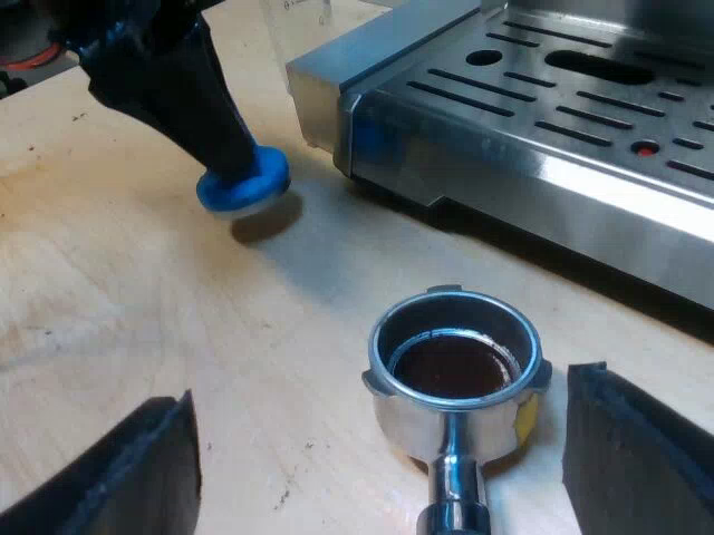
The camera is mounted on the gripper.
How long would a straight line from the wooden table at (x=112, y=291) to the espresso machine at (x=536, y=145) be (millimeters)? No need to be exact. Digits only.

222

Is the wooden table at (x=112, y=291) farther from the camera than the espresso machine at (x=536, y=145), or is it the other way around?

wooden table

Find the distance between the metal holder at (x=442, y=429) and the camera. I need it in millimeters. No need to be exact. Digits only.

220

